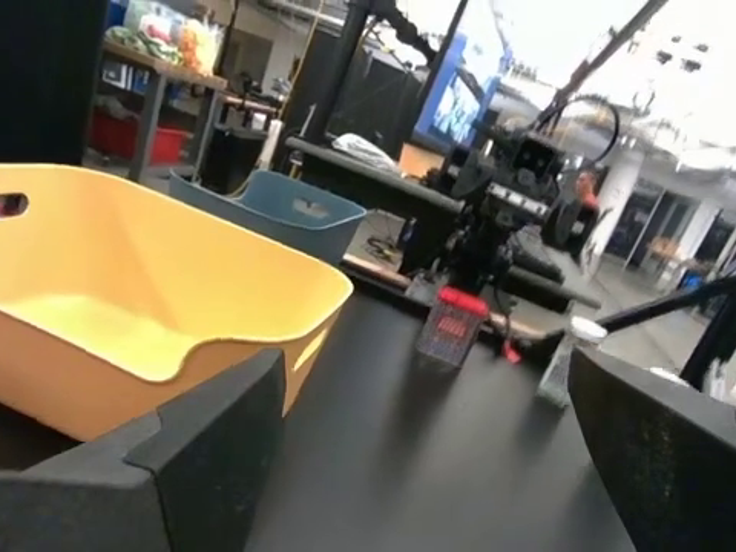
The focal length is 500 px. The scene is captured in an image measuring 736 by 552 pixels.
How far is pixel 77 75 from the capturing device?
8.250 feet

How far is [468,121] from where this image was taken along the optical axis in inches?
59.00

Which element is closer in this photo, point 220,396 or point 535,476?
point 220,396

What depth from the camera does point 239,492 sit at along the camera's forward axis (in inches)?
3.23

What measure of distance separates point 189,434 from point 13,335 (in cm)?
28.1

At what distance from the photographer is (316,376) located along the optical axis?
0.486m

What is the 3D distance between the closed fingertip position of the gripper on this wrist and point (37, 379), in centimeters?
28.0

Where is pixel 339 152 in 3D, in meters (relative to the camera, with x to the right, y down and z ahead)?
(-0.068, -0.301, 1.220)

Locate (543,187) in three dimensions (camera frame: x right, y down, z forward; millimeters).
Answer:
(212, -106, 592)

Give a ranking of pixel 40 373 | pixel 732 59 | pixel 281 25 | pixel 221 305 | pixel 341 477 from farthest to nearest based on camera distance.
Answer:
pixel 281 25, pixel 732 59, pixel 221 305, pixel 341 477, pixel 40 373

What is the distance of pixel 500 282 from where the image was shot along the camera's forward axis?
743 millimetres

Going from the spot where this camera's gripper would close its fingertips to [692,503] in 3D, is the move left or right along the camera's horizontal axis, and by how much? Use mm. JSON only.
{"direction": "right", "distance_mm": 32}

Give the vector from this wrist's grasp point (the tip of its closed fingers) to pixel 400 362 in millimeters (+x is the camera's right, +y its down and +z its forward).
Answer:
(25, 81, 470)

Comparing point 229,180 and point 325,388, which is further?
point 229,180

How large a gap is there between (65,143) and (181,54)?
0.896 metres

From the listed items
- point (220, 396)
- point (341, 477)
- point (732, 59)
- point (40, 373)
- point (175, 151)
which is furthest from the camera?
point (732, 59)

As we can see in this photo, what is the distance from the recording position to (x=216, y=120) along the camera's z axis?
12.237 feet

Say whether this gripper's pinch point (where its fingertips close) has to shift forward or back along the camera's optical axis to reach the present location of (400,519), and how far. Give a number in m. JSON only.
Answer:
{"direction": "forward", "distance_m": 0.233}

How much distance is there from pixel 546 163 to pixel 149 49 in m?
2.910

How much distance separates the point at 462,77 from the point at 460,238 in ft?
2.178

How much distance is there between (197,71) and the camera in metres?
3.102

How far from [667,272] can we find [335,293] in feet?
16.561

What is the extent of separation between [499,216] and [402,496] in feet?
1.160

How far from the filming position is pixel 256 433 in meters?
0.089

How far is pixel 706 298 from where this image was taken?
2.226 feet

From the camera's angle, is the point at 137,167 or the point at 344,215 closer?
the point at 344,215

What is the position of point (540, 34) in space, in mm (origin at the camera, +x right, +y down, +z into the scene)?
(1526, -2134, 4333)
